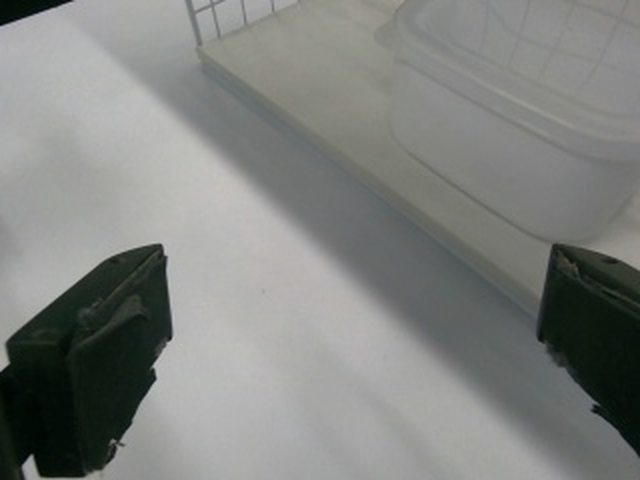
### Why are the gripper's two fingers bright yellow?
The gripper's fingers are not yellow; they are dark, nearly black.

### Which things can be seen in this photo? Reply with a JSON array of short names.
["plastic container", "flat board", "wire grid", "white surface", "gripper fingers"]

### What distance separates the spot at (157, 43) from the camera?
332 mm

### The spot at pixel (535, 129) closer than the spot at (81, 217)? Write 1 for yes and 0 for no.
1

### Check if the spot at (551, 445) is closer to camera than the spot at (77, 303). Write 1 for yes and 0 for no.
0

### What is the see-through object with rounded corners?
It is a translucent plastic container.

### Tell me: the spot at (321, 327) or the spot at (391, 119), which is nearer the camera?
the spot at (321, 327)

